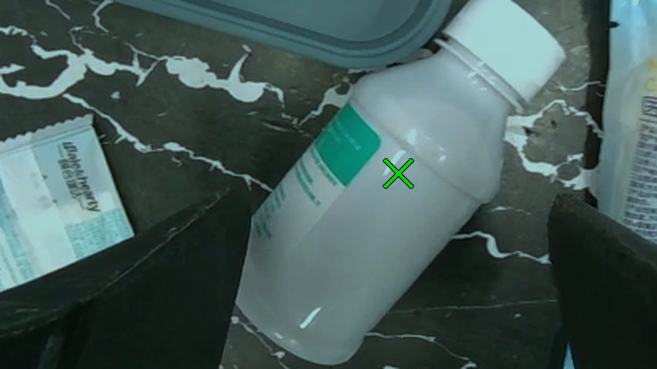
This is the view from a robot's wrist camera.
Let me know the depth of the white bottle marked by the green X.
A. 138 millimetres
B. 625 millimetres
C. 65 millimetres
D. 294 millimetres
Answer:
A
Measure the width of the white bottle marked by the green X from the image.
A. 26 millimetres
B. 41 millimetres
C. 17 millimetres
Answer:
B
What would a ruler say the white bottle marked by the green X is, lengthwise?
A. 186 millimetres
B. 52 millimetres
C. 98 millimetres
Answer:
C
